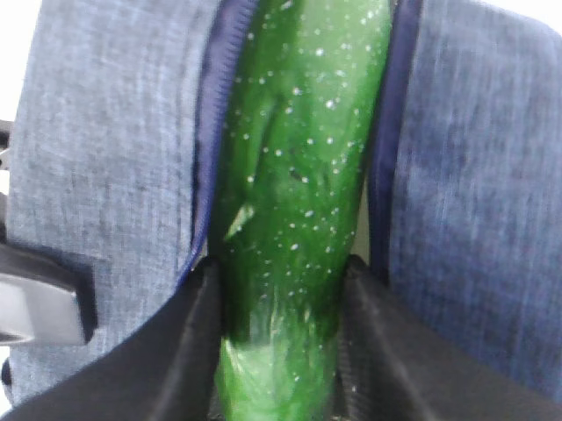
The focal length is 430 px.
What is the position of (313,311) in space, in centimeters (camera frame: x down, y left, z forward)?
(3.0, -0.8, 11.0)

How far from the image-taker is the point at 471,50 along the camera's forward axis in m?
0.10

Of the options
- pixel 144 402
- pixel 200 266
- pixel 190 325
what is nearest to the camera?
pixel 144 402

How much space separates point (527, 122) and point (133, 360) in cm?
9.1

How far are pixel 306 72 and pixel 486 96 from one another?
0.130 feet

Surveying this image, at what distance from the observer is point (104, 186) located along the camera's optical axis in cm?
10.5

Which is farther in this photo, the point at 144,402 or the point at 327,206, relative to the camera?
the point at 327,206

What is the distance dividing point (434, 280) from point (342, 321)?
0.02 m

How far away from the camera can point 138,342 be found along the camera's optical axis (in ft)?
0.25

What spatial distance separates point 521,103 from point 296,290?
0.215ft

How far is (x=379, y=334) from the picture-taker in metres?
0.08

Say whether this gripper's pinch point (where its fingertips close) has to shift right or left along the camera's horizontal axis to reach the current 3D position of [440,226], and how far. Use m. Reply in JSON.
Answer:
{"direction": "right", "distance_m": 0.037}

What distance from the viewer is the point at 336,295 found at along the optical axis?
0.11m

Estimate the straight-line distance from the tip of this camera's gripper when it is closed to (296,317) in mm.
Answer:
14

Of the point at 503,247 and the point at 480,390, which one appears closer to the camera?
the point at 480,390

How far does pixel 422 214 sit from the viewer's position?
0.325ft

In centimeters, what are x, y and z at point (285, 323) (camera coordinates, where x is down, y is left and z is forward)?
(3.2, -0.1, 10.9)

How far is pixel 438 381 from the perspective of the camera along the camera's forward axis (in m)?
0.07

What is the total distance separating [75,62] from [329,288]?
0.264 feet

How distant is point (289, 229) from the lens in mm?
101

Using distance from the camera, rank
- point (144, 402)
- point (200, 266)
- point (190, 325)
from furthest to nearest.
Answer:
point (200, 266) > point (190, 325) > point (144, 402)

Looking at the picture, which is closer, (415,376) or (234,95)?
(415,376)

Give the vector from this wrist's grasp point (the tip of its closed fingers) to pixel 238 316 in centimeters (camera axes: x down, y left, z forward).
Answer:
(0.5, 1.0, -1.2)

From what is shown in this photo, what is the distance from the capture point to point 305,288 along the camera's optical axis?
4.18 inches

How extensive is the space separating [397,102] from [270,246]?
44 millimetres

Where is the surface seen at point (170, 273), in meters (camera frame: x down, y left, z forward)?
(0.020, 0.029, 0.111)
